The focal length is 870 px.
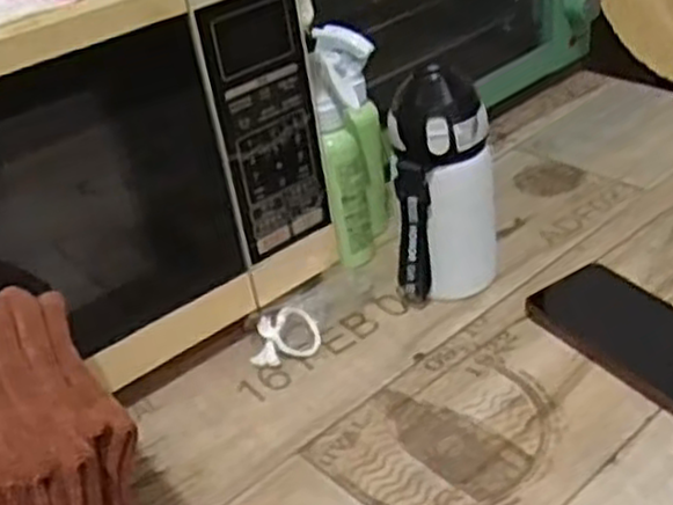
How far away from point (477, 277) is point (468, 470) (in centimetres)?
17.9

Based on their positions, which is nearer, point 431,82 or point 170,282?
point 431,82

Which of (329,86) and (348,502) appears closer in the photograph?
(348,502)

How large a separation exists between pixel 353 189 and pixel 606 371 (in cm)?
23.5

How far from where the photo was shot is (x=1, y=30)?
461 mm

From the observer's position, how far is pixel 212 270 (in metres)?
0.755

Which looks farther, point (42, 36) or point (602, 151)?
point (602, 151)

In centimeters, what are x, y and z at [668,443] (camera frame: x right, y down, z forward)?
(19.9, 11.4, 51.1)

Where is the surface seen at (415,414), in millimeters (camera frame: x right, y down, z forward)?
(51, 105, 563)

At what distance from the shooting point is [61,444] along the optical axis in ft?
1.271

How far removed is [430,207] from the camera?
0.617 metres

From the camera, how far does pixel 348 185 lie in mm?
669

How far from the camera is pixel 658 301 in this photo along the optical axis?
1.988 feet

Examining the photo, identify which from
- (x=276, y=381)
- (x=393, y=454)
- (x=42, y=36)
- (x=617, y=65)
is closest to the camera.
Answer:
(x=42, y=36)

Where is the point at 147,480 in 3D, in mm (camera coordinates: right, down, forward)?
(-118, 142, 550)

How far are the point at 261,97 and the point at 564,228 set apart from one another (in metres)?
0.291

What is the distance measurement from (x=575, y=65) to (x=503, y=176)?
0.735 ft

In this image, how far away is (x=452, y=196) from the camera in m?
0.618

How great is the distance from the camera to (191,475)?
547 millimetres

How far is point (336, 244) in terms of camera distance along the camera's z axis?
67.5 centimetres

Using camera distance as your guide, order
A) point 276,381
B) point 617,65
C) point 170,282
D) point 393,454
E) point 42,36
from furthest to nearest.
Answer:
point 617,65 → point 170,282 → point 276,381 → point 393,454 → point 42,36

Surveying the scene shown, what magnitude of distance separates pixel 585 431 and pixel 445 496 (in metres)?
0.097

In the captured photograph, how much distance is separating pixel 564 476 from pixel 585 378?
3.34 inches
